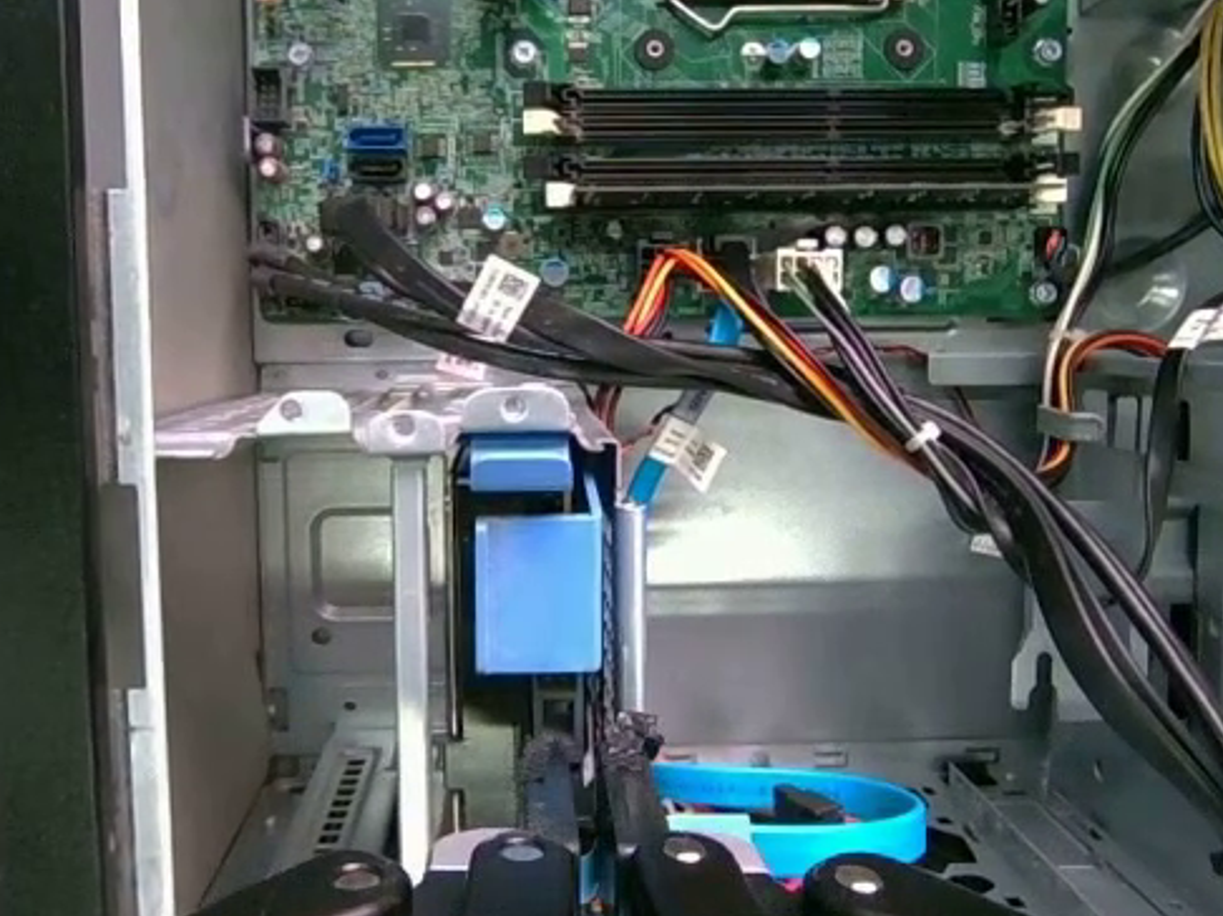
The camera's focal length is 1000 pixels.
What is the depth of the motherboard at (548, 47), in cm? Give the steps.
Actual size ≈ 24.4 cm
Endpoints: (250, 47), (1065, 47)
Apparent size = 1065 - 250 = 815 px
Depth = focal length * actual size / apparent size = 1000 * 24.4 / 815 = 29.9 cm
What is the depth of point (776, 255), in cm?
28.1
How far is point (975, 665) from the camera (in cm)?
32.9
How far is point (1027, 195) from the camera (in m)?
0.29
